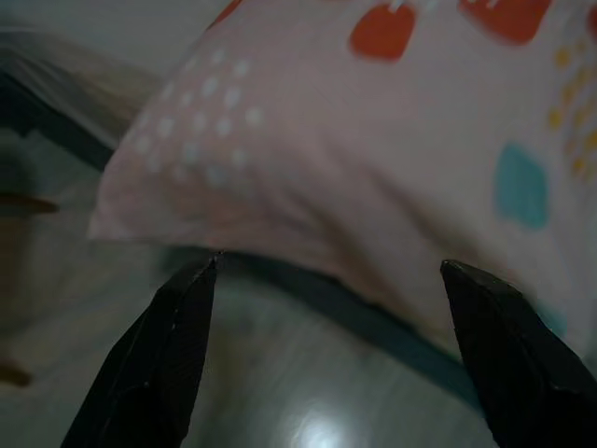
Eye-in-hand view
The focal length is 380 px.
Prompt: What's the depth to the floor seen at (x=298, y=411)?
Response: about 26.0 inches

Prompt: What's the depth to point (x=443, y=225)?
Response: about 8.3 inches

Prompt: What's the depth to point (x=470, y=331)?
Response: about 3.7 inches

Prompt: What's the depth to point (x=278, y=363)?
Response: about 27.6 inches

